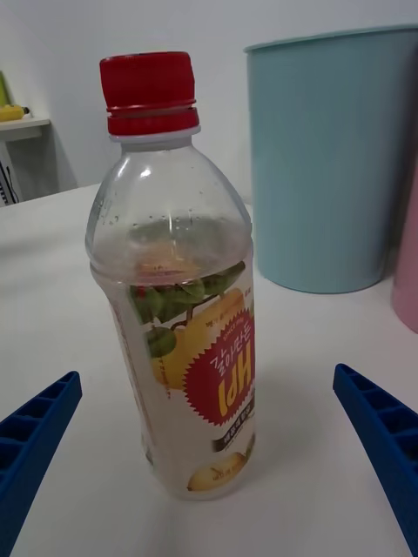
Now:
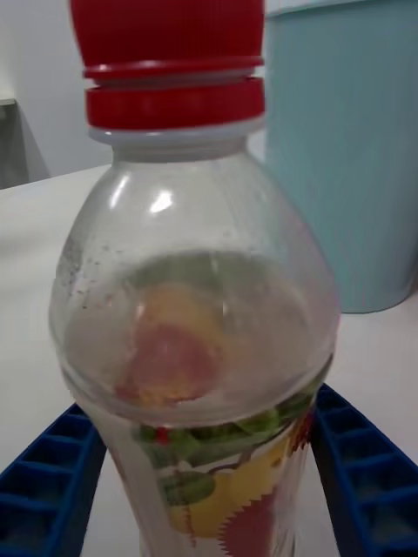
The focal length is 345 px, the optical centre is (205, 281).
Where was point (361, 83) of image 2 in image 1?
[317, 100]
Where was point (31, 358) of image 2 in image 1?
[58, 327]
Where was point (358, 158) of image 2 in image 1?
[321, 160]
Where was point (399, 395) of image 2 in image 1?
[356, 355]
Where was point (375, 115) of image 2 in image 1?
[331, 124]
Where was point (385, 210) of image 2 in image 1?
[348, 202]
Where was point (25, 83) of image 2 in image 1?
[59, 105]
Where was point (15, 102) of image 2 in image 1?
[49, 122]
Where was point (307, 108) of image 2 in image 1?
[279, 120]
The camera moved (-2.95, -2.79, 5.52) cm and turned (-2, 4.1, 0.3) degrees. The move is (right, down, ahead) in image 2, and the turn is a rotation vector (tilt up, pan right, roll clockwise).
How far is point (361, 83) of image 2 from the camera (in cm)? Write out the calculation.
Match in image 1: (317, 100)
Lens distortion: small
Without the rotation = (317, 100) rotated by (2, -4.1, -0.3) degrees = (291, 88)
Parallax in x = 291 - 361 = -70 px
Pixels from centre = 291 - 205 = 86 px
Depth = (focal length * move right - pixels from centre * move ahead) / parallax = (345 * (-2.95) - 86 * 5.52) / (-70) = (-1017.75 - 474.72) / (-70) = -1492.47 / (-70) = 21.3 cm
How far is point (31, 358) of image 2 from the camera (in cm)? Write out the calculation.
Match in image 1: (58, 327)
Lens distortion: small
Without the rotation = (58, 327) rotated by (2, -4.1, -0.3) degrees = (29, 317)
Parallax in y = 317 - 358 = -41 px
Pixels from centre = 317 - 281 = 36 px
Depth = (focal length * move down - pixels from centre * move ahead) / parallax = (345 * (-2.79) - 36 * 5.52) / (-41) = (-962.55 - 198.72) / (-41) = -1161.27 / (-41) = 28.3 cm
